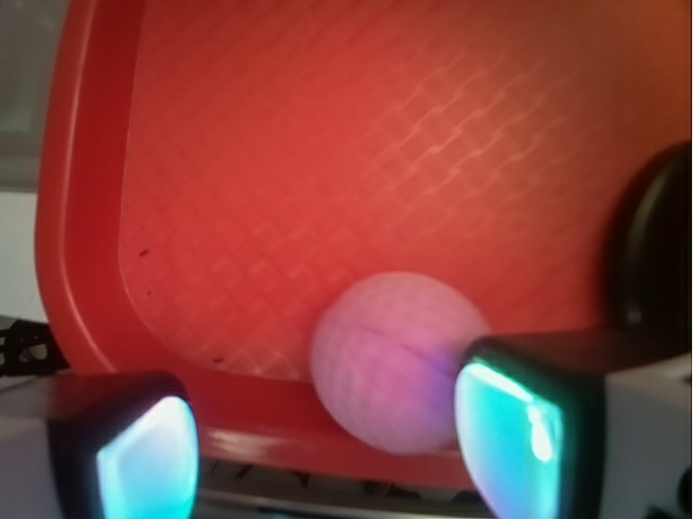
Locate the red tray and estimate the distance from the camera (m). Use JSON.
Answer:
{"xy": [326, 142], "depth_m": 0.098}

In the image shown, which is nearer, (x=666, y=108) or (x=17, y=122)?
(x=666, y=108)

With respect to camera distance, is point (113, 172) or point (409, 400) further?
point (113, 172)

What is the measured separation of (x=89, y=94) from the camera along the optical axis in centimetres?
9.2

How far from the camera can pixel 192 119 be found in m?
0.10

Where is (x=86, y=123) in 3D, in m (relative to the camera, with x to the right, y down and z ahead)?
(-0.066, -0.039, 0.093)

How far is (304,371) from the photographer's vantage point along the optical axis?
10.0 centimetres

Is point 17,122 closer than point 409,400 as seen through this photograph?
No

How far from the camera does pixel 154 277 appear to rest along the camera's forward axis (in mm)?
101

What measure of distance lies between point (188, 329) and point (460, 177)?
0.09 metres

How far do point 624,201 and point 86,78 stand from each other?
0.492ft

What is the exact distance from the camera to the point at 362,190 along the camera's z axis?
9.8cm

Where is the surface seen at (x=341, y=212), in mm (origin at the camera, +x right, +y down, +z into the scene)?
(3, -14, 99)

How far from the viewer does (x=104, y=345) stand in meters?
0.09

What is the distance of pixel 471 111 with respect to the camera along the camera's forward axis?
93 millimetres

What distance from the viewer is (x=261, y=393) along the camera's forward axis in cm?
9.7

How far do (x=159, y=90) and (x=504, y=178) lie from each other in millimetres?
99

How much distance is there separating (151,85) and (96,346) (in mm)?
75
